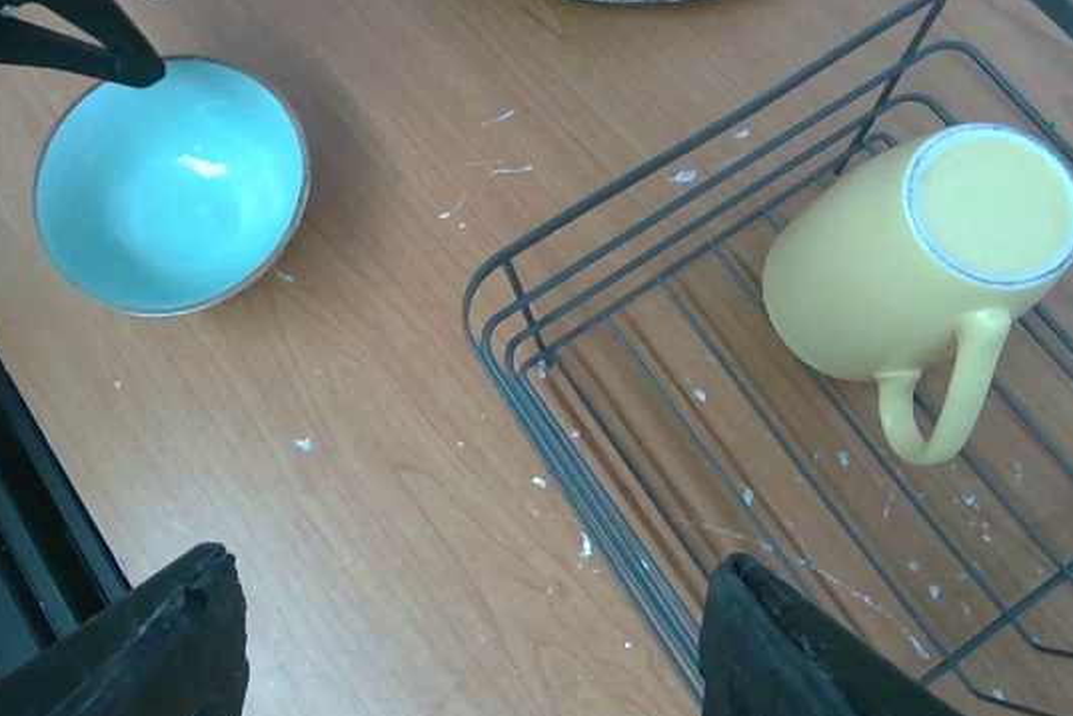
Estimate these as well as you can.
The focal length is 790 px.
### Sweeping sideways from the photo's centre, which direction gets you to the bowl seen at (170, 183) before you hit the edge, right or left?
Left

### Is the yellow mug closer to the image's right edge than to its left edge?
Yes

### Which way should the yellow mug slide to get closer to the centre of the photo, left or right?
Left

